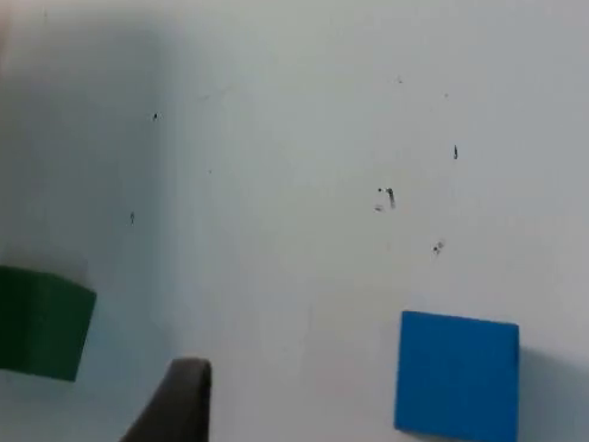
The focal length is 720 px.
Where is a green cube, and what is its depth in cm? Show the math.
Pixel: (21, 321)
Endpoints: (8, 369), (33, 271)
Size in the image = sqrt((33 - 8)^2 + (369 - 271)^2) = 101 px
Physical size: about 4.8 cm
Distance from the camera = focal length * physical size / size in the image = 720 * 4.8 / 101 = 34.2 cm
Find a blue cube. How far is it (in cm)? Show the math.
Pixel: (457, 392)
Endpoints: (455, 437), (463, 317)
Size in the image = sqrt((463 - 455)^2 + (437 - 317)^2) = 120 px
Physical size: about 4.9 cm
Distance from the camera = focal length * physical size / size in the image = 720 * 4.9 / 120 = 29.4 cm
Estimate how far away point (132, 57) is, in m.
0.449
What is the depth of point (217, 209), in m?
0.405
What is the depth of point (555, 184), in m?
0.368
